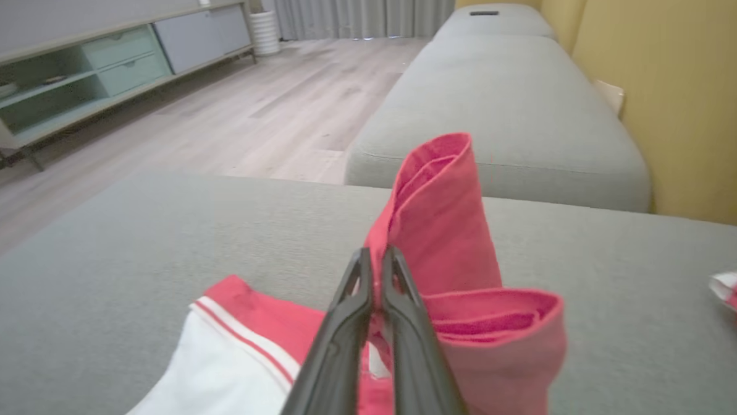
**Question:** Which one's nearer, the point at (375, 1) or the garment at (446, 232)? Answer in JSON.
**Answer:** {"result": "garment at (446, 232)"}

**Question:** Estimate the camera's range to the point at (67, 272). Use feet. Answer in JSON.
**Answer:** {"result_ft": 1.1}

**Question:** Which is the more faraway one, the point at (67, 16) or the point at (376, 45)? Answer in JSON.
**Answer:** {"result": "point at (376, 45)"}

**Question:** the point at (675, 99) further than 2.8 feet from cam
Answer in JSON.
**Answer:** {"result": false}

